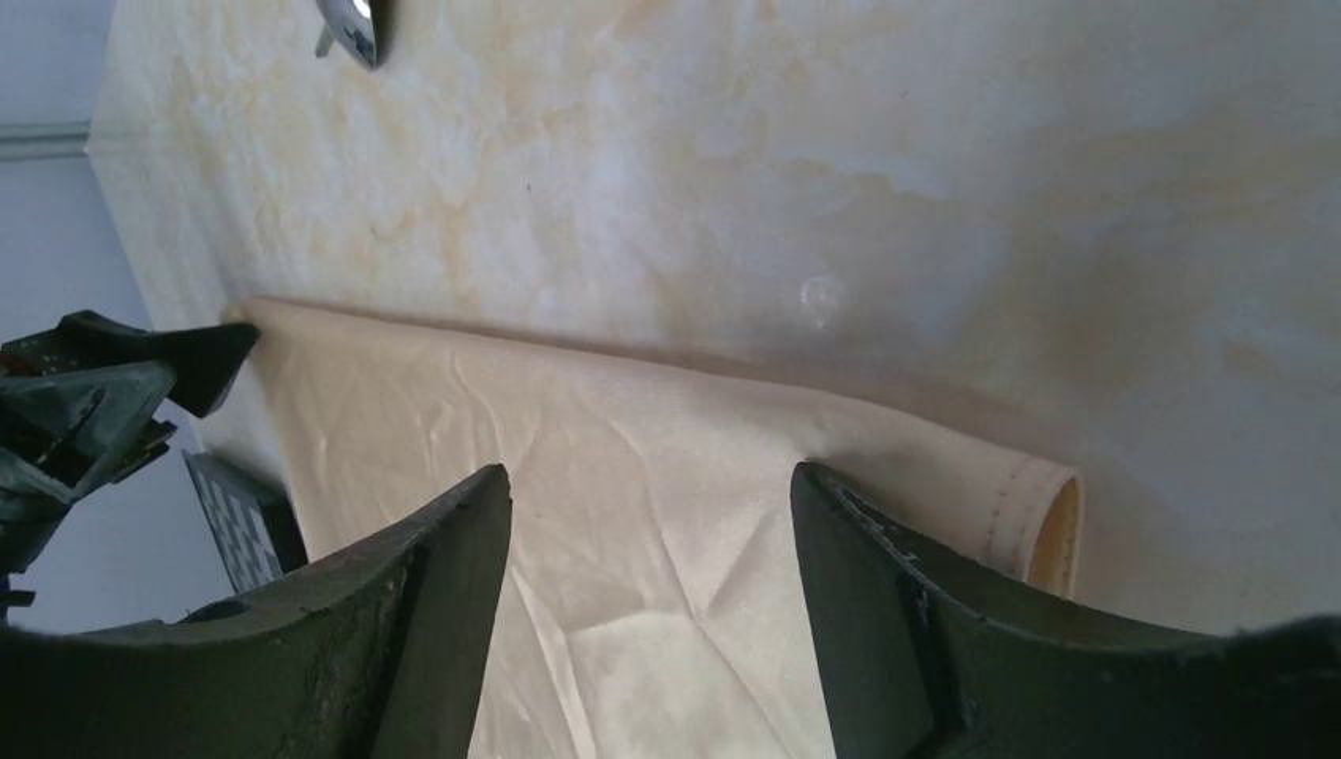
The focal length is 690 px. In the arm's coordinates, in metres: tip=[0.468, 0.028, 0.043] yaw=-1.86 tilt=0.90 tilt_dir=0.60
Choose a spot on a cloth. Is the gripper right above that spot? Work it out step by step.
Cloth: at (649, 649)
Spot straight below the gripper: (717, 448)
Gap right in the picture ≈ -0.031 m
Gap up in the picture ≈ -0.083 m
Picture right, in the arm's axes = (cos(yaw), sin(yaw)) = (cos(-1.86), sin(-1.86)) = (-0.285, -0.958)
Picture up, in the arm's axes = (-sin(yaw), cos(yaw)) = (0.958, -0.285)
Move = gap right × picture right + gap up × picture up = -0.031 × (-0.285, -0.958) + (-0.083) × (0.958, -0.285) = (-0.071, 0.053) m
New position = tip + move = (0.468, 0.028) + (-0.071, 0.053) = (0.397, 0.081) m
Length of the move = √((-0.071)² + 0.053²) = 0.089 m
Lined up (within 0.02 m)? 0.089 ≥ 0.02, so no
